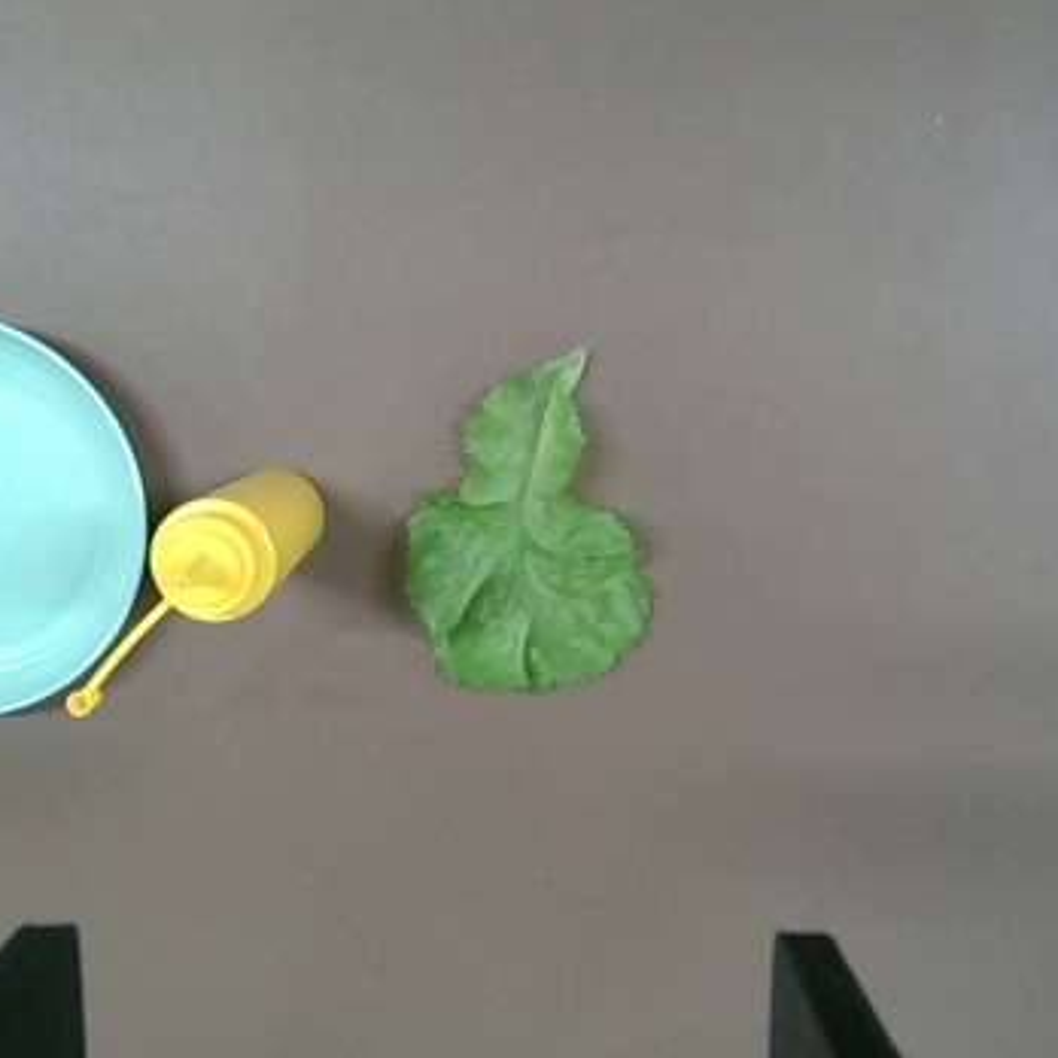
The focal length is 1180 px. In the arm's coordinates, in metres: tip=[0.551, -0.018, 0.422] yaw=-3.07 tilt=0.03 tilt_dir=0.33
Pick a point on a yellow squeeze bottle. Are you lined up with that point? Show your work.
Yellow squeeze bottle: at (226, 542)
Going straight down, the gripper lands at: (509, 549)
Offset right in the picture ≈ -0.101 m
Offset up in the picture ≈ 0.023 m
Picture right, in the arm's axes = (cos(yaw), sin(yaw)) = (cos(-3.07), sin(-3.07)) = (-0.997, -0.072)
Picture up, in the arm's axes = (-sin(yaw), cos(yaw)) = (0.072, -0.997)
Move = offset right × picture right + offset up × picture up = -0.101 × (-0.997, -0.072) + 0.023 × (0.072, -0.997) = (0.102, -0.016) m
New position = tip + move = (0.551, -0.018) + (0.102, -0.016) = (0.653, -0.034) m
Length of the move = √(0.102² + (-0.016)²) = 0.103 m
Lined up (within 0.02 m)? 0.103 ≥ 0.02, so no
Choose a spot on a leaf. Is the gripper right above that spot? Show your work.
Leaf: at (530, 594)
Going straight down, the gripper lands at: (509, 549)
Offset right in the picture ≈ 0.010 m
Offset up in the picture ≈ -0.023 m
Picture right, in the arm's axes = (cos(yaw), sin(yaw)) = (cos(-3.07), sin(-3.07)) = (-0.997, -0.072)
Picture up, in the arm's axes = (-sin(yaw), cos(yaw)) = (0.072, -0.997)
Move = offset right × picture right + offset up × picture up = 0.010 × (-0.997, -0.072) + (-0.023) × (0.072, -0.997) = (-0.012, 0.022) m
New position = tip + move = (0.551, -0.018) + (-0.012, 0.022) = (0.539, 0.004) m
Length of the move = √((-0.012)² + 0.022²) = 0.025 m
Lined up (within 0.02 m)? 0.025 ≥ 0.02, so no
